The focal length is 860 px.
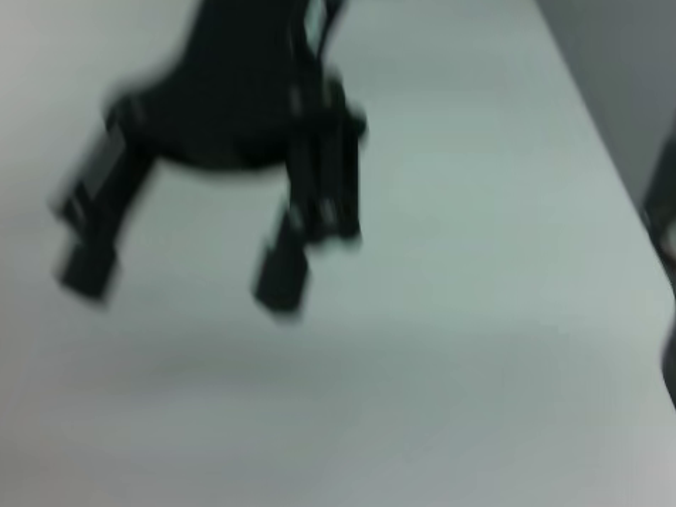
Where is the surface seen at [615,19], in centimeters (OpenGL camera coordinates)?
(26.0, 22.1, -82.4)

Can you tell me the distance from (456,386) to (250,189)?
0.180m

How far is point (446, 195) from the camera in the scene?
1.715 ft

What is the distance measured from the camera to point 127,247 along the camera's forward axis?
19.24 inches

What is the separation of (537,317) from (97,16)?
41.7 cm

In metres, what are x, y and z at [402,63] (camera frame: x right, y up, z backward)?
(0.046, 0.137, -0.619)

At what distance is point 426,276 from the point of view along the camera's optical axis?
47.6 centimetres

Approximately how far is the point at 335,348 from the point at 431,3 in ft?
1.137

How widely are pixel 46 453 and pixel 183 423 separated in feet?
0.207

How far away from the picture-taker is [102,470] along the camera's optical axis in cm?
39.0

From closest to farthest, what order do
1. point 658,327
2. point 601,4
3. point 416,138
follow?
point 658,327 → point 416,138 → point 601,4

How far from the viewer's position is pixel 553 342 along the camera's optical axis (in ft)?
1.465

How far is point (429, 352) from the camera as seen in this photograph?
439 mm

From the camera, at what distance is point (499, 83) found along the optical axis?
23.77 inches

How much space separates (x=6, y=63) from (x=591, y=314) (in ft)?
1.439

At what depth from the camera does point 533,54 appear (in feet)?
2.062

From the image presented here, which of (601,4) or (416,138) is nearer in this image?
(416,138)

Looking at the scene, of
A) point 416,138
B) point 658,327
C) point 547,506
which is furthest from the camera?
point 416,138

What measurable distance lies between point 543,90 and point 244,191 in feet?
0.735

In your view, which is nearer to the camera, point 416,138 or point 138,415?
point 138,415

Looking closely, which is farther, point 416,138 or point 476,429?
point 416,138

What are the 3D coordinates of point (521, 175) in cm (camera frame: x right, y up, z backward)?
(11.3, 4.8, -53.7)

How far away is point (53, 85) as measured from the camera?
0.599 m
